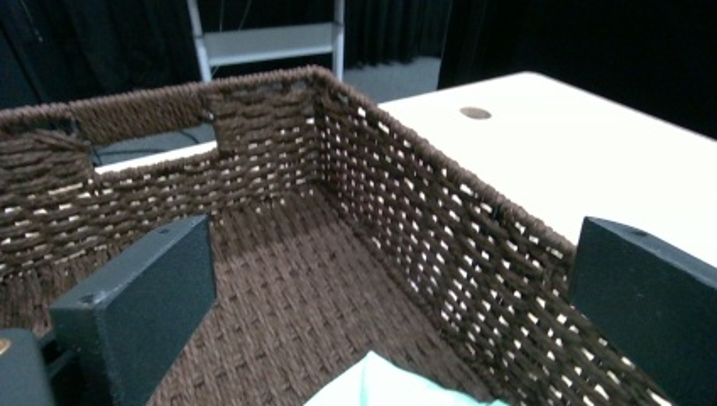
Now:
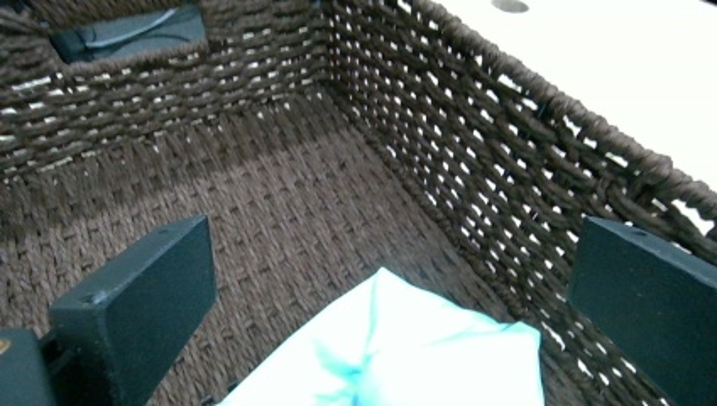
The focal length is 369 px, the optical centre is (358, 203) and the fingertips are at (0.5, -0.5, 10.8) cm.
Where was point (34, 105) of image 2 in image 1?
[63, 206]
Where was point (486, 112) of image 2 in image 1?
[453, 213]
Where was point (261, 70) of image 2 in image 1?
[261, 172]
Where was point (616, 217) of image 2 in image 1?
[562, 300]
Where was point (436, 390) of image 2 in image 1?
out of view
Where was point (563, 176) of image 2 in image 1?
[518, 266]
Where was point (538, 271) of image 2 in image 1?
[510, 351]
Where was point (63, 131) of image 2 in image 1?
[82, 227]
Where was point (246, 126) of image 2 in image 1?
[245, 220]
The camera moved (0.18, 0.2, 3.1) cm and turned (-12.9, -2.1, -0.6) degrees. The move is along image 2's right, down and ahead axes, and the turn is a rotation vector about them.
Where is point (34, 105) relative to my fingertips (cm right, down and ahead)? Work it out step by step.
Same point in image 1: (63, 206)
Lens distortion: small
Without the rotation = (63, 206) rotated by (12.9, 2.1, 0.6) degrees = (78, 120)
Parallax in x = 78 − 34 = 44 px
Pixels from centre = 78 − 358 = -280 px
Depth = (focal length × move right − pixels from centre × move ahead) ÷ parallax = (369 × 0.18 − (-280) × 3.1) ÷ 44 = (66.42 − (-868)) ÷ 44 = 934.42 ÷ 44 = 21.2 cm
Right of the camera ≈ -18.8 cm
Down from the camera ≈ -5.7 cm
Offset = (right, down, depth) − fingertips = (-18.8, -5.7, 21.2) − (0.5, -0.5, 10.8) = (-19.3, -5.2, 10.4) cm
Would the fingertips close on that exact spot? no
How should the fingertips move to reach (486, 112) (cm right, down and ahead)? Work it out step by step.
Same point in image 1: (453, 213)
Lens distortion: small
Without the rotation = (453, 213) rotated by (12.9, 2.1, 0.6) degrees = (470, 130)
Parallax in y = 130 − 112 = 18 px
Pixels from centre = 130 − 203 = -73 px
Depth = (focal length × move down − pixels from centre × move ahead) ÷ parallax = (369 × 0.2 − (-73) × 3.1) ÷ 18 = (73.8 − (-226.3)) ÷ 18 = 300.1 ÷ 18 = 16.7 cm
Right of the camera = (x − centre x) × depth ÷ focal length = (486 − 358) × 16.7 ÷ 369 = 5.8 cm
Down from the camera = (y − centre y) × depth ÷ focal length = (112 − 203) × 16.7 ÷ 369 = -4.1 cm
Offset = (right, down, depth) − fingertips = (5.8, -4.1, 16.7) − (0.5, -0.5, 10.8) = (5.3, -3.6, 5.9) cm
Would the fingertips close on that exact spot? no
